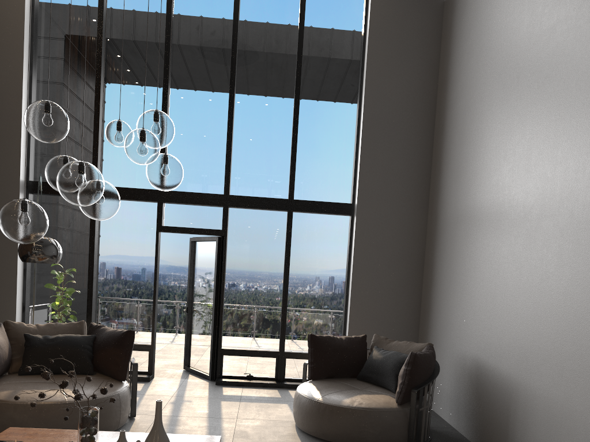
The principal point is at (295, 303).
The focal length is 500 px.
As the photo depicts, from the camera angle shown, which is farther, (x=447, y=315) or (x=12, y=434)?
(x=447, y=315)

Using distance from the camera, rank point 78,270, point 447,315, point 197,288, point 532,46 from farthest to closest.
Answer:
point 197,288
point 78,270
point 447,315
point 532,46

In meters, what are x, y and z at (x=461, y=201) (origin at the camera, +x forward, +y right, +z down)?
(5.54, 1.83, -1.11)

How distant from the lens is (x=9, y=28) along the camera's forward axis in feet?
20.4

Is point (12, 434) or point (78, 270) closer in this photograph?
point (12, 434)

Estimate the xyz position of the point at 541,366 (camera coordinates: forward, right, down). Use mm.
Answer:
(3769, 1845, 478)

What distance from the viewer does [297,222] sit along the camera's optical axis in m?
6.84

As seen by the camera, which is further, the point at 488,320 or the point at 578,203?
the point at 488,320

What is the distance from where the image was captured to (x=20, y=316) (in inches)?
258

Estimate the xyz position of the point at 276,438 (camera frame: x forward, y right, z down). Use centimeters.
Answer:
(468, -17, 126)

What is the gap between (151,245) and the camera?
22.1 ft

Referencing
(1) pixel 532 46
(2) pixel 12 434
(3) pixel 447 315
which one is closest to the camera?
(2) pixel 12 434

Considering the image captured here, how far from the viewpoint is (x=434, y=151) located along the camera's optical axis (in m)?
6.57

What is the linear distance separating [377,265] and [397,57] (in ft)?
8.83

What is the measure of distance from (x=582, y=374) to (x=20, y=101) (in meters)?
6.77

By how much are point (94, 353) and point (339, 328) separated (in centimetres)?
325

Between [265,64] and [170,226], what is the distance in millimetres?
2490

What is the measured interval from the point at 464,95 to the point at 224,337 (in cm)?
418

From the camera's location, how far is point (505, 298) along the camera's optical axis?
440 centimetres

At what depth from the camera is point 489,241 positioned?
4.78 m

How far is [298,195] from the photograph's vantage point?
6.82 meters

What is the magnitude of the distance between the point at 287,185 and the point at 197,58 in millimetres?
2015

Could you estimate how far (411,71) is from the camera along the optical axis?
654 cm
